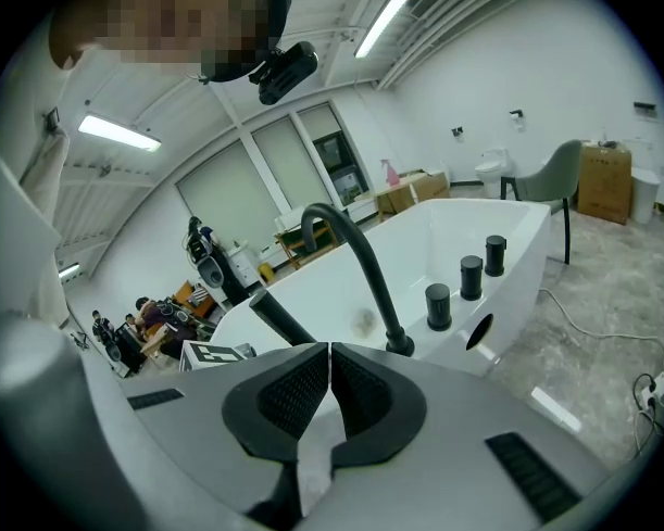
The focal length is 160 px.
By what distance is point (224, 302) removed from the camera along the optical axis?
2597 millimetres

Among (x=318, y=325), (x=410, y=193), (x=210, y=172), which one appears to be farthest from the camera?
(x=210, y=172)

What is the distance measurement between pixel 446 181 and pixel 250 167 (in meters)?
3.313

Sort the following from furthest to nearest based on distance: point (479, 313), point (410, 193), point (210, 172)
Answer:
point (210, 172) → point (410, 193) → point (479, 313)

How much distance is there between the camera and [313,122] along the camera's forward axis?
97.92 inches

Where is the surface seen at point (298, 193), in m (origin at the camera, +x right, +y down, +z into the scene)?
(-0.622, -1.320, 2.853)

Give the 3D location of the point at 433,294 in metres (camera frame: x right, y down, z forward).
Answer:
(0.170, 0.050, 0.249)

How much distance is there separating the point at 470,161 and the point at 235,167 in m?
4.162

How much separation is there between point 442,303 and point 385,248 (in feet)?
2.354

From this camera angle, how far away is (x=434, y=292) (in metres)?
0.251

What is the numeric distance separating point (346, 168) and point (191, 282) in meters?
3.828

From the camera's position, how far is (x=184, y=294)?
230.6 cm

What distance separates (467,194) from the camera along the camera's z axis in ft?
6.767

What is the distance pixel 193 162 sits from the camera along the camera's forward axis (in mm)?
2141

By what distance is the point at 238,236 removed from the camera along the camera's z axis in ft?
9.307

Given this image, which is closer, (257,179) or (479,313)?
(479,313)

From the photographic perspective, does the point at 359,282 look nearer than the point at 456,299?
No

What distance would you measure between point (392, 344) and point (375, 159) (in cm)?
342.2

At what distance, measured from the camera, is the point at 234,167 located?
2440 millimetres

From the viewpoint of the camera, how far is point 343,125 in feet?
8.287

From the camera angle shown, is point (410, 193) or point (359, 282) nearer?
point (359, 282)

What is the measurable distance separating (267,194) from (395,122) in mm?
2949

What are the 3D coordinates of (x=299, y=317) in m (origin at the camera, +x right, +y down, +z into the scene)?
(-0.179, 0.286, 0.871)
